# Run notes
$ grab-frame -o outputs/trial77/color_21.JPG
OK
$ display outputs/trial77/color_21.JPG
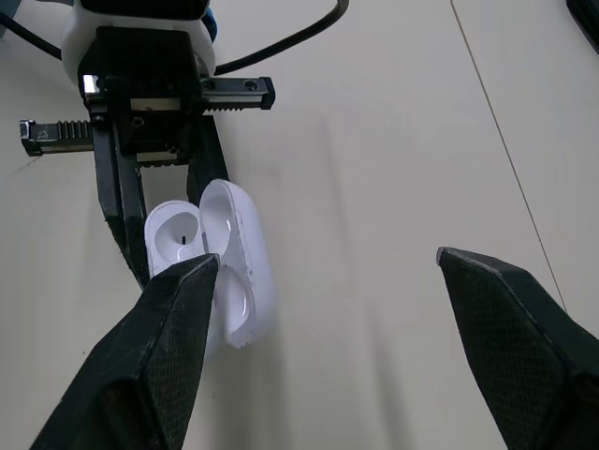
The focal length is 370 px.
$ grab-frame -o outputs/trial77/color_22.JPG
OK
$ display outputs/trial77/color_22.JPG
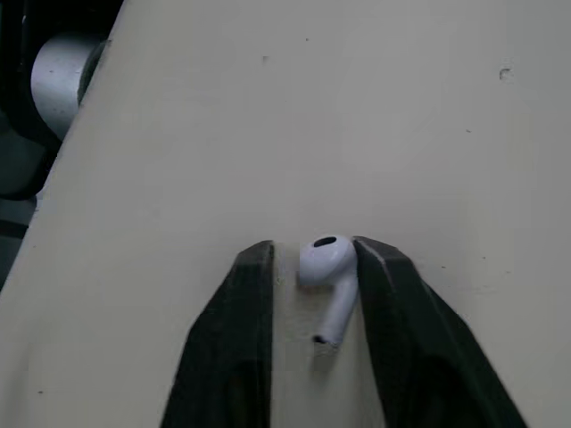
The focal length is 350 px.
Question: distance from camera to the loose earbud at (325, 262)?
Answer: Roughly 0.092 m from the viewpoint.

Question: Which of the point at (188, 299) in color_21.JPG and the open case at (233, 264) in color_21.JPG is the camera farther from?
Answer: The open case at (233, 264) in color_21.JPG, I'd say.

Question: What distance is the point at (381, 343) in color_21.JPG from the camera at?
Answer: The point at (381, 343) in color_21.JPG sits about 0.210 m away.

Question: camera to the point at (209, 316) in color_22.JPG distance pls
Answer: 0.070 m, roughly.

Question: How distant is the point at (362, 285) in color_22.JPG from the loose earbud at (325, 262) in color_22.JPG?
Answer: That's roughly 0.011 m.

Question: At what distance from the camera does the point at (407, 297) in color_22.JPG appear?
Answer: The depth is 0.069 m.

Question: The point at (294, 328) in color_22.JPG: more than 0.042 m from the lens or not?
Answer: Yes.

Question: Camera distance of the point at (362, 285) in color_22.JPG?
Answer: Somewhere near 0.088 m.

